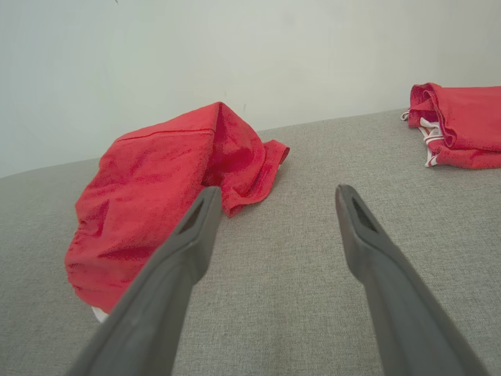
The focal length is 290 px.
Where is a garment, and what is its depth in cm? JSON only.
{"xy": [200, 151], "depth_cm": 24.5}
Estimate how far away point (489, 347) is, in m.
0.157
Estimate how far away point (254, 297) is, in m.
0.206
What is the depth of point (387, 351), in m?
0.065
